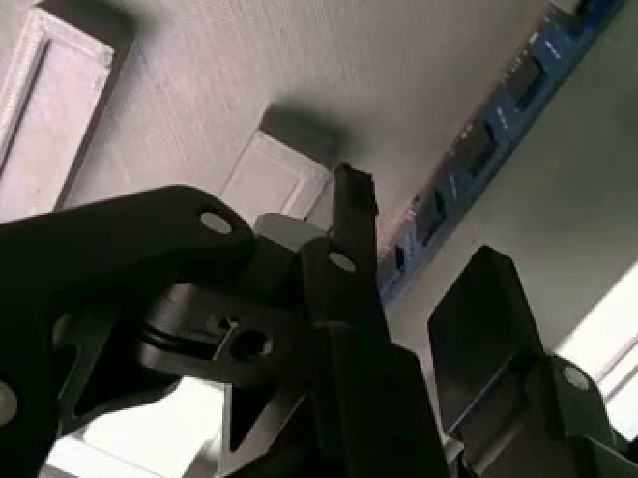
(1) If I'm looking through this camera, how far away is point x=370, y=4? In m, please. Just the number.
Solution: 0.153
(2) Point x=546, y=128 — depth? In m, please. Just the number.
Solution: 0.162
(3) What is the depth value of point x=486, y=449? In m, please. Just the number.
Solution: 0.122
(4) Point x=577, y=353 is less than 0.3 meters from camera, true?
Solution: yes
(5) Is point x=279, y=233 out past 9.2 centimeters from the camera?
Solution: yes
